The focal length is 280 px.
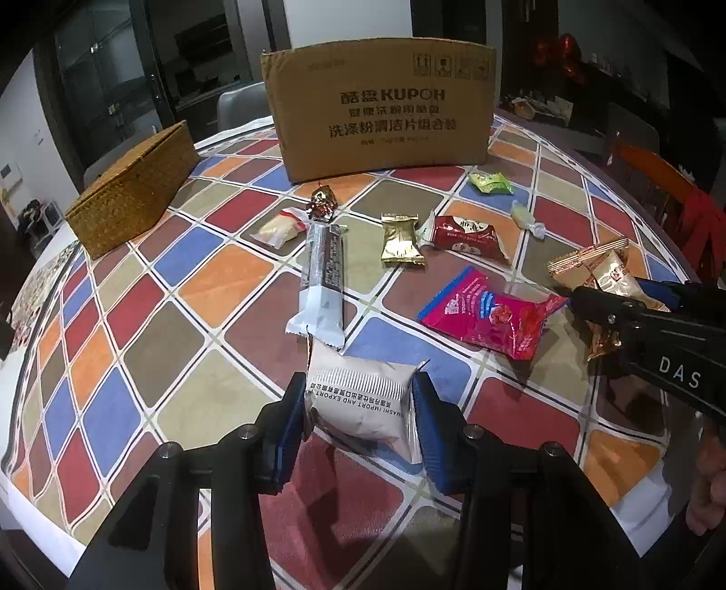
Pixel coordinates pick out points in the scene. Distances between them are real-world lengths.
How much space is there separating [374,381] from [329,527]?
0.247ft

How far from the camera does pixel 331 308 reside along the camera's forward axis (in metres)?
0.160

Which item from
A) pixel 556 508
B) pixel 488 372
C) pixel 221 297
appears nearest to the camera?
pixel 556 508

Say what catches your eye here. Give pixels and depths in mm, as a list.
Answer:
- big cardboard box (381,105): 214 mm
- dark red pack (468,236): 179 mm
- table (218,282): 199 mm
- pink pack (490,313): 126 mm
- small gold pack (399,243): 191 mm
- woven basket box (132,195): 240 mm

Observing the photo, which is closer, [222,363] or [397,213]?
[222,363]

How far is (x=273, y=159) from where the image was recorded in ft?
1.123

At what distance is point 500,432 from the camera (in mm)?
117

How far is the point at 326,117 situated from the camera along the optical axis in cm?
21.8

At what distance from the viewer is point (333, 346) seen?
15.1 cm

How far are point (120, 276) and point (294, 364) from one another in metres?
0.258

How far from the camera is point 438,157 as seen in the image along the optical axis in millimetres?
268

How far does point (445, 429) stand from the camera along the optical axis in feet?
0.247

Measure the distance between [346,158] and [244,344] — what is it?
0.691 feet

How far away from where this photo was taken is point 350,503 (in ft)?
0.346

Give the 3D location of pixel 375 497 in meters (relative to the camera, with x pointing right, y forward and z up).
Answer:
(0.007, 0.106, -0.086)

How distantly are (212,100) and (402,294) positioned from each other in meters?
3.539

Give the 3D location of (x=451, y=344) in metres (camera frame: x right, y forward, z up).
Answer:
(0.051, 0.150, -0.020)

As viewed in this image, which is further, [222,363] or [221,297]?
[221,297]
